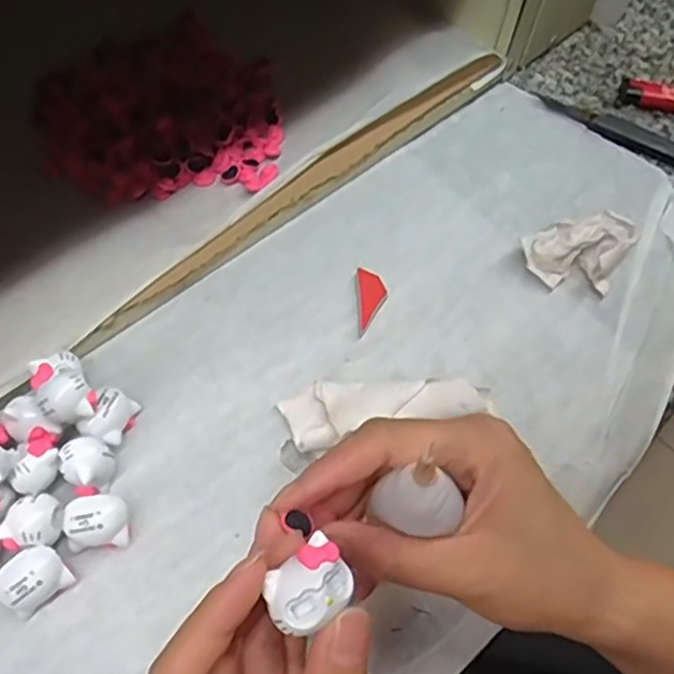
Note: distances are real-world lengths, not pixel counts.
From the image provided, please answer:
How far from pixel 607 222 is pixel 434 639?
0.243 m

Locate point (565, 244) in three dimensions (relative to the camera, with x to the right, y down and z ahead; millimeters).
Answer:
(125, -51, 386)

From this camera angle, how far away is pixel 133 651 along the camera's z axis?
27.4 cm

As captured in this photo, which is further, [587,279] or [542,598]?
[587,279]

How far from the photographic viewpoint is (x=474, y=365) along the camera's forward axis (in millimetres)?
356

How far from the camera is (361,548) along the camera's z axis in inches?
8.89

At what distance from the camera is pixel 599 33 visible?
53.3cm

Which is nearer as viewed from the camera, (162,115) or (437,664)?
(437,664)

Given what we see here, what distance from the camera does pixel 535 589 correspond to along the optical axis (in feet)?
0.738

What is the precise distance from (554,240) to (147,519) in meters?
0.257

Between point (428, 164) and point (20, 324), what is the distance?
24.9 cm

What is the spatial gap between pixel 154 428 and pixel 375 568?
14.2 centimetres

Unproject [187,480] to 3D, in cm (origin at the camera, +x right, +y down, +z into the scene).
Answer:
(-6.6, 6.3, 31.0)

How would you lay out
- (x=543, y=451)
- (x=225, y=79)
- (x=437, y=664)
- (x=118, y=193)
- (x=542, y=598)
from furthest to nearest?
(x=225, y=79), (x=118, y=193), (x=543, y=451), (x=437, y=664), (x=542, y=598)

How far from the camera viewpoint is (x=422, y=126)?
43.4 cm

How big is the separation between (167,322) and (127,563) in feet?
0.395

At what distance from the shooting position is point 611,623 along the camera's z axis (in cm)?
23.8

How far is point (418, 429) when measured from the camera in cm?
22.9

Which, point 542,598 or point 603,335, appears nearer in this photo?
point 542,598

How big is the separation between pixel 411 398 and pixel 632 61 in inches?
13.72

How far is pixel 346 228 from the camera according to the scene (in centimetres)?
39.6

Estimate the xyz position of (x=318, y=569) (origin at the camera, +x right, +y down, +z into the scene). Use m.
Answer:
(-0.005, 0.066, 0.199)

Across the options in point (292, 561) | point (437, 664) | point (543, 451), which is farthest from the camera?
point (543, 451)
